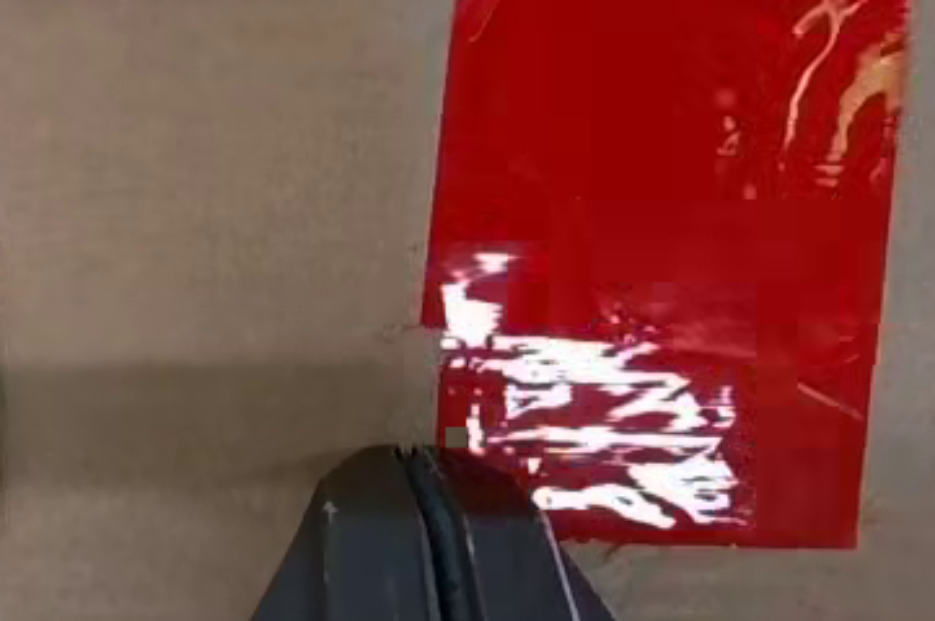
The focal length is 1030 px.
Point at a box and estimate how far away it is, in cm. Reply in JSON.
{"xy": [167, 159], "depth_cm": 9.5}
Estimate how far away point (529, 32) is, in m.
0.096
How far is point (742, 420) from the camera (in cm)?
9.9
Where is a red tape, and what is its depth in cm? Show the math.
Position in the image: (672, 122)
Endpoints: (435, 217), (880, 263)
Size in the image = √((880 − 435)² + (263 − 217)²) = 447 px
Actual size ≈ 4.3 cm
Distance = focal length × actual size / size in the image = 1030 × 4.3 / 447 = 9.9 cm
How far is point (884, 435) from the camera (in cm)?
9.9
